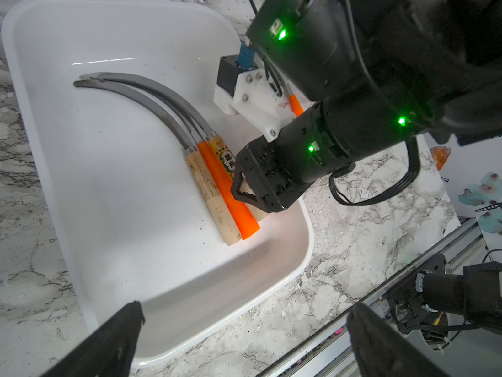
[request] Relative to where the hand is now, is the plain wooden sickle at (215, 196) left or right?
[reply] Left, as far as I can tell.
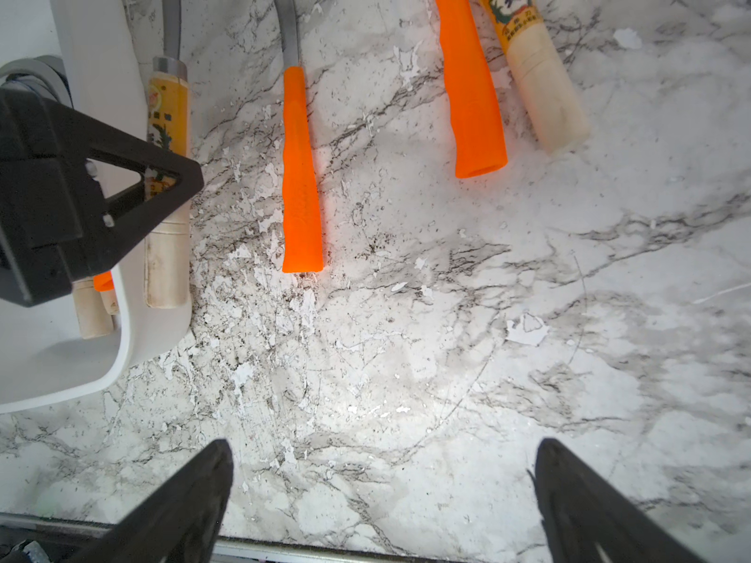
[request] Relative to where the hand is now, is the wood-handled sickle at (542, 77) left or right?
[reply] Right, as far as I can tell.
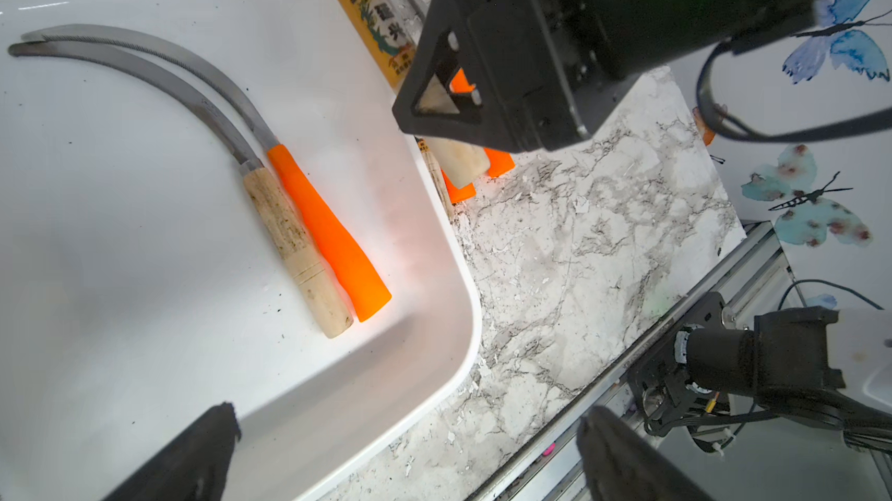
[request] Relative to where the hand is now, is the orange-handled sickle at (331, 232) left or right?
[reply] Left, as far as I can tell.
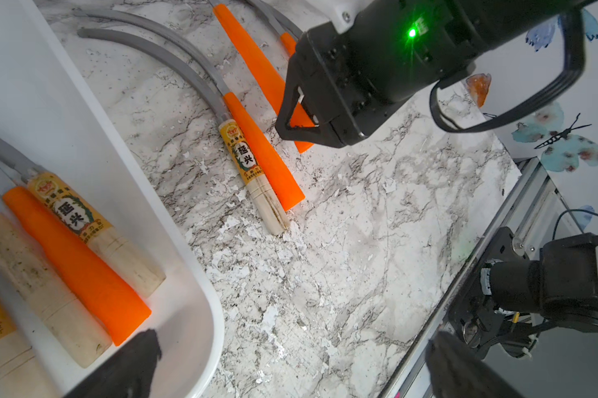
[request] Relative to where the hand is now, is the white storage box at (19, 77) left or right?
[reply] Left, as far as I can tell.
